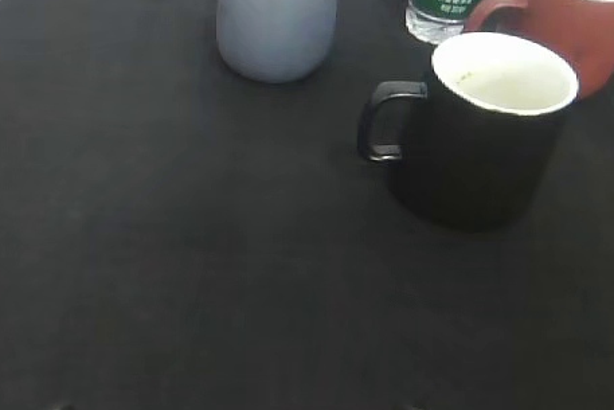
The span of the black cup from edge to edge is 10.4 cm.
